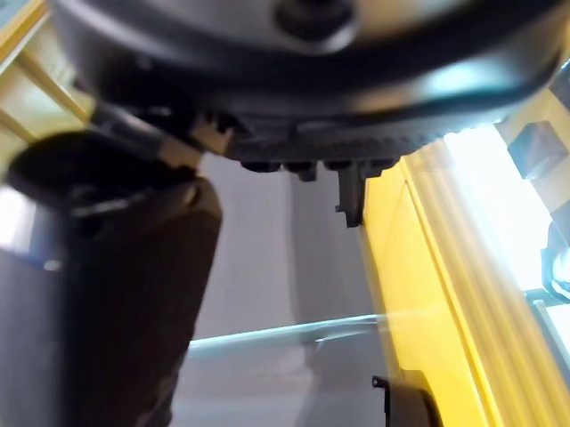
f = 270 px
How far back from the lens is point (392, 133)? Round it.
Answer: around 0.06 metres
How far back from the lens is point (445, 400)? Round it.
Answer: around 0.15 metres
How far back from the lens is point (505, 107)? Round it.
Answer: around 0.06 metres
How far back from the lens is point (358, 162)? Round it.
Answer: around 0.08 metres
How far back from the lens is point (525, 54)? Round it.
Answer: around 0.05 metres
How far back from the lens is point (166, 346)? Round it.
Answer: around 0.06 metres
